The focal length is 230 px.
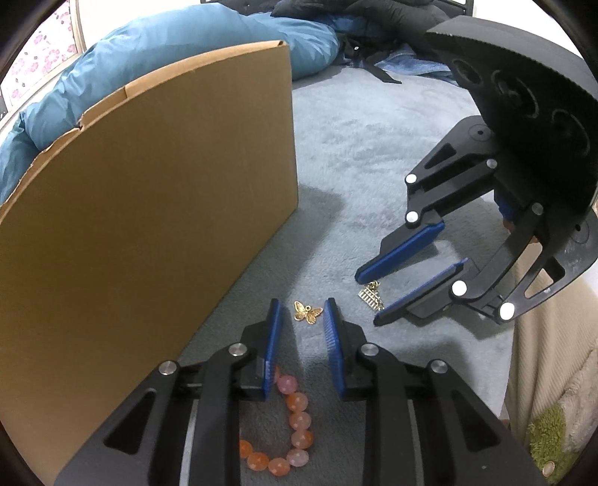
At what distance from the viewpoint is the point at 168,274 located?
77 mm

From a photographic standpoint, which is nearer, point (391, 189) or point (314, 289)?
point (314, 289)

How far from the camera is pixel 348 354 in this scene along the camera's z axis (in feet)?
0.246

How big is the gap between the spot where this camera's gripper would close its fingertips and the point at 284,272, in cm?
2.4

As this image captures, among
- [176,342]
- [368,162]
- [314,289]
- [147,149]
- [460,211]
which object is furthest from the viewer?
[368,162]

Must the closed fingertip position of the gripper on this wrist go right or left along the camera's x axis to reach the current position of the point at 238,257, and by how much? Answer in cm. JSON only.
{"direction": "left", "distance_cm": 3.2}

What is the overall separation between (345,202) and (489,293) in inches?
4.59

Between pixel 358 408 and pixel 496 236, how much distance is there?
0.553 feet

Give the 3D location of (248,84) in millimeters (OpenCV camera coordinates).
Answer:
(-19, -63, 69)

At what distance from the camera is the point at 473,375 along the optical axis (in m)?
0.085

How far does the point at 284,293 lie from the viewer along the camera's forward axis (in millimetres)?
124

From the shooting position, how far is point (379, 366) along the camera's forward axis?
0.213 ft

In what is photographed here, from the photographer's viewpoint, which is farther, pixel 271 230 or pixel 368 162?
pixel 368 162

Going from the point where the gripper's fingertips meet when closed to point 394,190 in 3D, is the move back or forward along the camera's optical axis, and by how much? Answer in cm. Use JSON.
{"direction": "forward", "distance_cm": 4.0}

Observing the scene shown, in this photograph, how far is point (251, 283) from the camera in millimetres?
128

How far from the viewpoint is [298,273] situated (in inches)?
5.15

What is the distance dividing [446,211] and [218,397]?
0.135 metres

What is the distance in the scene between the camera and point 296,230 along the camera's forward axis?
150 millimetres

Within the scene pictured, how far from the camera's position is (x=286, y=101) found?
94 millimetres

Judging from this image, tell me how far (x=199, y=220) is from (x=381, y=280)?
0.100 meters

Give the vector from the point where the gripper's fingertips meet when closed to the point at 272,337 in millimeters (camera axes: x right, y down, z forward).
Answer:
(-11, 0, -43)

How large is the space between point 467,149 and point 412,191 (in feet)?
0.147

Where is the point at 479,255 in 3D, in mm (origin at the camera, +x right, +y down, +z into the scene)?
(130, 3, 129)

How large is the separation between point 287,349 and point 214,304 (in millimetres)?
46

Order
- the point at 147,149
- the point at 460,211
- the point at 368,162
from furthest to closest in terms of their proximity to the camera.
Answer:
the point at 368,162, the point at 460,211, the point at 147,149

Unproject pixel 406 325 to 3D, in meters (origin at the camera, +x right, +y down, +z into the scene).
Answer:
(0.056, 0.038, 0.107)

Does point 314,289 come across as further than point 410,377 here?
Yes
